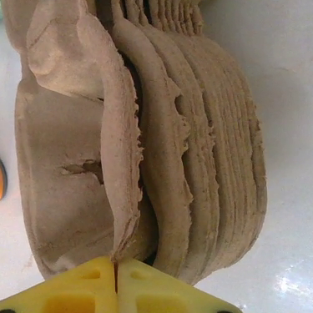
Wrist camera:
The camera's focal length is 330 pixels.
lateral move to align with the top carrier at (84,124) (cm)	left 1.5
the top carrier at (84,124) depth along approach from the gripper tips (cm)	7.7
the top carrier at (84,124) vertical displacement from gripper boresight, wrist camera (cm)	up 1.6
